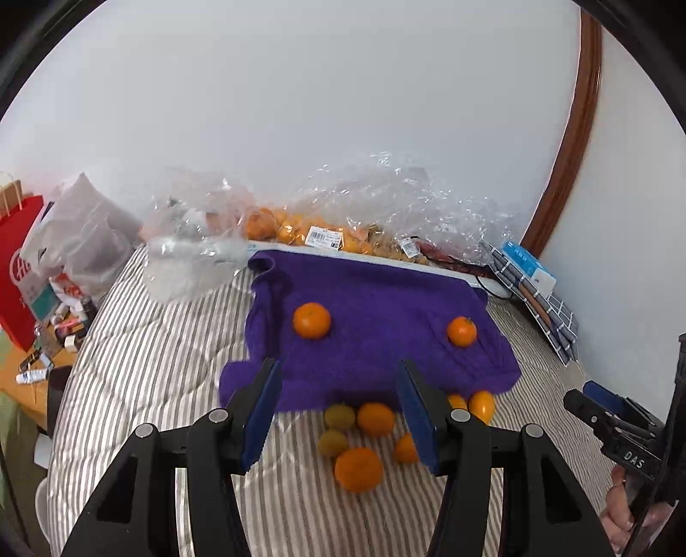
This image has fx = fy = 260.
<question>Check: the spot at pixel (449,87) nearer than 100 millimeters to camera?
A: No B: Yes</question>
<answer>A</answer>
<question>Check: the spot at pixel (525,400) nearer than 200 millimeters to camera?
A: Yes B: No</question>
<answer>B</answer>
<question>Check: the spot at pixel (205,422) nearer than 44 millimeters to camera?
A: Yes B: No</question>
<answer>B</answer>
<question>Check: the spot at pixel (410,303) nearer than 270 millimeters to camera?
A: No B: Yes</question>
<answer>A</answer>
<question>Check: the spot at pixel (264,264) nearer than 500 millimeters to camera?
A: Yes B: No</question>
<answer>A</answer>
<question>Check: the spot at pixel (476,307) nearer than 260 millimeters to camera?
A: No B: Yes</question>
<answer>A</answer>
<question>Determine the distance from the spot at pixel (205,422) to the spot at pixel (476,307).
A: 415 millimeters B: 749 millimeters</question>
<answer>A</answer>
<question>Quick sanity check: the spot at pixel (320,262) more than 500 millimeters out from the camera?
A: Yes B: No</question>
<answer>B</answer>
